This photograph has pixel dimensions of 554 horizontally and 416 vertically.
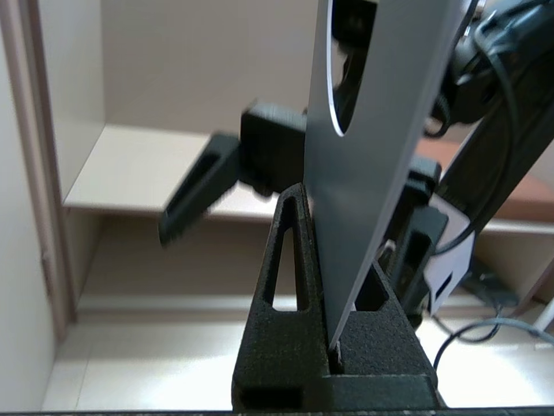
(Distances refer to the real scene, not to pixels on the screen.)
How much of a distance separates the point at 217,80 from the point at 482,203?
1001mm

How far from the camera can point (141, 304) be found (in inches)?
42.23

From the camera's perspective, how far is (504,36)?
30.6cm

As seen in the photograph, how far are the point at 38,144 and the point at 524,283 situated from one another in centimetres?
162.4

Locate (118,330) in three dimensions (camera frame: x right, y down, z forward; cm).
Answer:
(-44.8, 34.4, 104.5)

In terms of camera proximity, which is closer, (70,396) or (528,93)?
(528,93)

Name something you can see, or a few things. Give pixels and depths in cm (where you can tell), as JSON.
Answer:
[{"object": "low shelf", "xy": [147, 167], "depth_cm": 106.1}, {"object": "card", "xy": [356, 173]}, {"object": "floor", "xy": [511, 334]}]

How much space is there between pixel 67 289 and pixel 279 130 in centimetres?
97.4

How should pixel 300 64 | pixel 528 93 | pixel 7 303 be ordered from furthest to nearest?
pixel 300 64 > pixel 7 303 > pixel 528 93

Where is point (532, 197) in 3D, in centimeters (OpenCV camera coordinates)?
(83.1, -3.3, 121.1)

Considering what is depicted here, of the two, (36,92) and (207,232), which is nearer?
(36,92)

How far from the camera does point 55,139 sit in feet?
2.506

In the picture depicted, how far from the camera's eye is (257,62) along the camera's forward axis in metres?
1.200

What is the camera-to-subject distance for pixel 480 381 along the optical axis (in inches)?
46.66

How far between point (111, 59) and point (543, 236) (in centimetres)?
149.4

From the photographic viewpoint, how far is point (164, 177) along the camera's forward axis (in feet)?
3.400

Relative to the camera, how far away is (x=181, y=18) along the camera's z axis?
1.108 m

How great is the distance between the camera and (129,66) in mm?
1157
